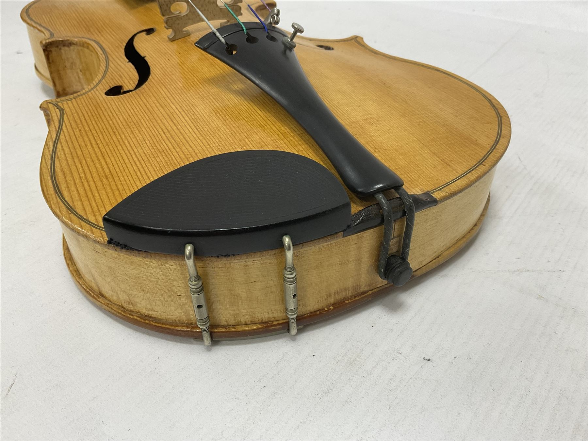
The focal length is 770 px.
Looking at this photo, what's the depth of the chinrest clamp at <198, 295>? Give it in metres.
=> about 0.32 metres
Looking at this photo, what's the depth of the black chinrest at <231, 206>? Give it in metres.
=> about 0.31 metres
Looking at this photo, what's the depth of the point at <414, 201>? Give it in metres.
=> about 0.33 metres
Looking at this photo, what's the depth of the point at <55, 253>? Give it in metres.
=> about 0.41 metres
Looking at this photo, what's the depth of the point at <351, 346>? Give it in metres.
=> about 0.36 metres
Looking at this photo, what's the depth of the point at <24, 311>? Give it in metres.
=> about 0.38 metres
